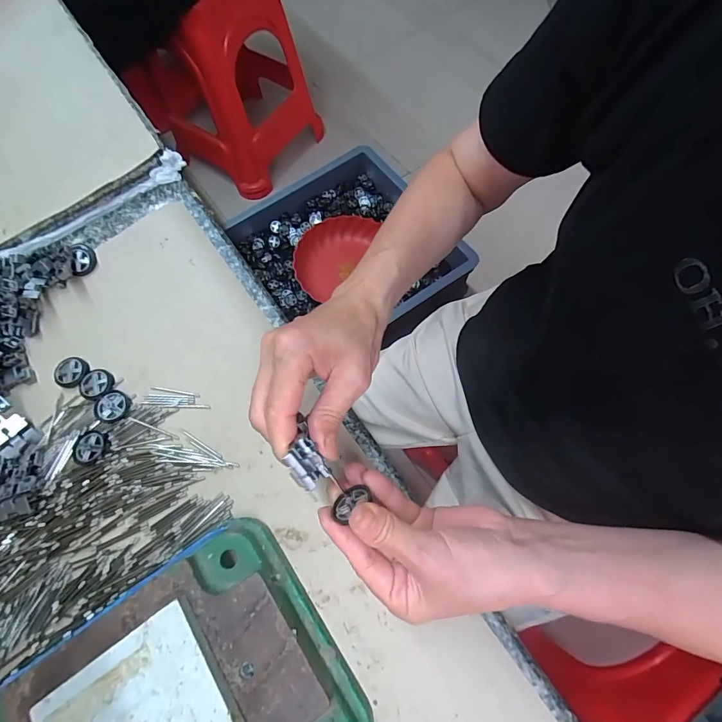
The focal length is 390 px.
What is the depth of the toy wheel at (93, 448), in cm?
31.7
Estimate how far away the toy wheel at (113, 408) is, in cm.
32.9
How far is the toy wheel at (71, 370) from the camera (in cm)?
34.5
